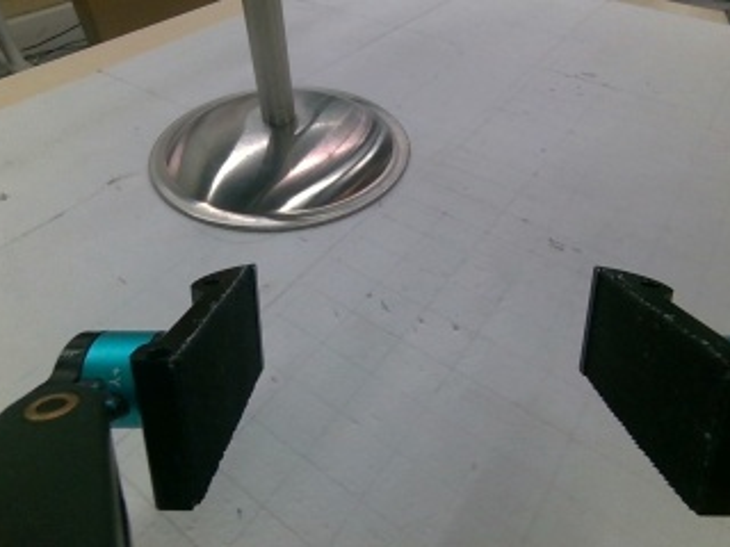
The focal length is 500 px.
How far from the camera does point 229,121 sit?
300mm

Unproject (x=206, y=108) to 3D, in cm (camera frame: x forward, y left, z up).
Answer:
(31.8, 10.1, 10.6)

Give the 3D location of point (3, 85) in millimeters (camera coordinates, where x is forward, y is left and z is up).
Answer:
(373, 271, 141)

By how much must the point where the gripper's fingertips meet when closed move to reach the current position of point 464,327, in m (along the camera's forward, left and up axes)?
(0.092, -0.030, -0.015)

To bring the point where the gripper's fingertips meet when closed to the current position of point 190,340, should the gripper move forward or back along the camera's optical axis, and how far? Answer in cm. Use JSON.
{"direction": "back", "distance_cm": 3.8}

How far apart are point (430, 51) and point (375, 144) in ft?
0.530

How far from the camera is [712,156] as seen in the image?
0.300 metres

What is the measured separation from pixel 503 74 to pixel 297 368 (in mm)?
296

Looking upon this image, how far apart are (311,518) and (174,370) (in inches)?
4.10

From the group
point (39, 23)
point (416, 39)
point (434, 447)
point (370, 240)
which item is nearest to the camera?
point (434, 447)

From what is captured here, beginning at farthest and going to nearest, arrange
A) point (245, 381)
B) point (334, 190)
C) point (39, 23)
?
point (39, 23) → point (334, 190) → point (245, 381)

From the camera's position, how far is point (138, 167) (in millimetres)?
283

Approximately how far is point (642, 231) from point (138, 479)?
0.817ft

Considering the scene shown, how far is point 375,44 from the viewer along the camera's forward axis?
411mm

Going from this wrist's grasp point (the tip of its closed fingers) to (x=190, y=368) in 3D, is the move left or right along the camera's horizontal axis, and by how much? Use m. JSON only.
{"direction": "left", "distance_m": 0.038}

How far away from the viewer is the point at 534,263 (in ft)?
0.763

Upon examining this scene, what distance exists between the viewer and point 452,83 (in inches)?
14.36

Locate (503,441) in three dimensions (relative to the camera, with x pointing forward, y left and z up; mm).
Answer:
(171, -48, -58)

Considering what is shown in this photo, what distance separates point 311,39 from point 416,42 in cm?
8.9

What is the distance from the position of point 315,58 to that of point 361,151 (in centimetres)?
14.9

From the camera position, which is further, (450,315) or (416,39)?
(416,39)

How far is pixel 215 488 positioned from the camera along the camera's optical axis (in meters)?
0.159

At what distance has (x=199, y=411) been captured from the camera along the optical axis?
0.250ft

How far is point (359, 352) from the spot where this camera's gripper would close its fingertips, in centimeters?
8.7

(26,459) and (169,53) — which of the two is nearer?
(26,459)

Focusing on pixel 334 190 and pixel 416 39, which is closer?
pixel 334 190

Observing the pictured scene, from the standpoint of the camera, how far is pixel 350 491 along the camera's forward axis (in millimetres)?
159
